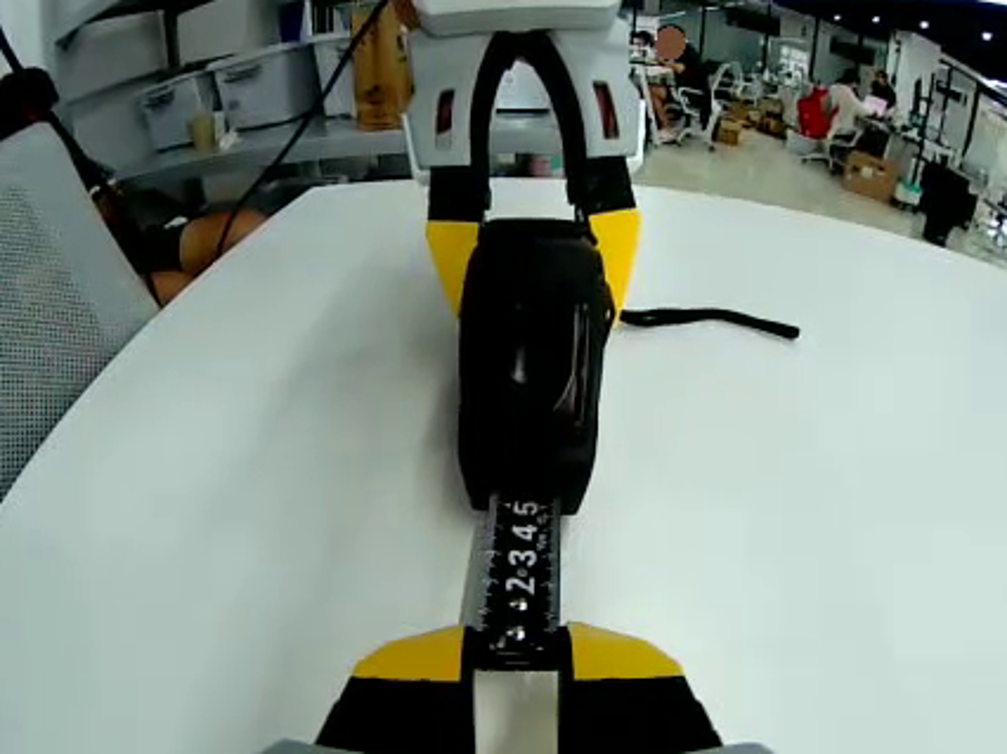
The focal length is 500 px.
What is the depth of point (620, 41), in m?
0.163
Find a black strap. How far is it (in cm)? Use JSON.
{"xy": [644, 317], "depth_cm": 26.6}
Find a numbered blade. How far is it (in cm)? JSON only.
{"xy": [511, 637], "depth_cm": 11.5}
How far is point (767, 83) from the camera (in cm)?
432.6
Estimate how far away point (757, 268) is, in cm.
33.7
